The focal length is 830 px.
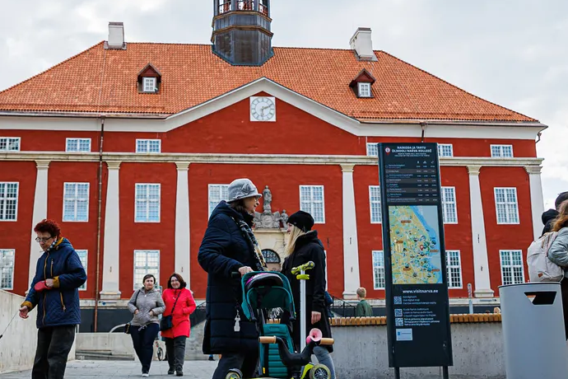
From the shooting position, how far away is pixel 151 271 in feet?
129

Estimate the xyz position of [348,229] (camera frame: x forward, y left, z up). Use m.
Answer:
(40.89, -3.12, -1.90)

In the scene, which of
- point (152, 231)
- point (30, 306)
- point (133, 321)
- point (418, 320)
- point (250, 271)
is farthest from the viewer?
point (152, 231)

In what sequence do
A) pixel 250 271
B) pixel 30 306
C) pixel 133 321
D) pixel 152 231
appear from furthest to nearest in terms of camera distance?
1. pixel 152 231
2. pixel 133 321
3. pixel 30 306
4. pixel 250 271

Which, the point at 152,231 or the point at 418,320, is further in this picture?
the point at 152,231

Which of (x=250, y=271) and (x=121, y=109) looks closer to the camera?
(x=250, y=271)

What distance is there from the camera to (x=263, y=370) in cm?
602

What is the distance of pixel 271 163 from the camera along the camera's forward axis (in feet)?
135

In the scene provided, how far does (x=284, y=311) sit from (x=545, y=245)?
383 cm

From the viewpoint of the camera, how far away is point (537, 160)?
4330 cm

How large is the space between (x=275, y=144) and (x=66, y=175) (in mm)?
10243

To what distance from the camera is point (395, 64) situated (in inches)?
1916

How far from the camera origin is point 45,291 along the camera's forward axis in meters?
8.97

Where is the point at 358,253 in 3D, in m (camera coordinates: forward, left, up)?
(40.67, -3.57, -3.03)

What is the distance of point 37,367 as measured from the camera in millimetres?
9193

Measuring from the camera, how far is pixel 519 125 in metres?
43.2

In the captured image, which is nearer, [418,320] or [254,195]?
[254,195]

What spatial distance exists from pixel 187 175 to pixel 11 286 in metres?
9.52

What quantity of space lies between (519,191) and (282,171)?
12.2m

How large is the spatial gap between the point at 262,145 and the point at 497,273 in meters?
13.2

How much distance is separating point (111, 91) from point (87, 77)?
1.88 meters

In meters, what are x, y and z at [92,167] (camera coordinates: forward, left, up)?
(39.59, 9.18, 1.05)

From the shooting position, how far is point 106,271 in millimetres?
38605
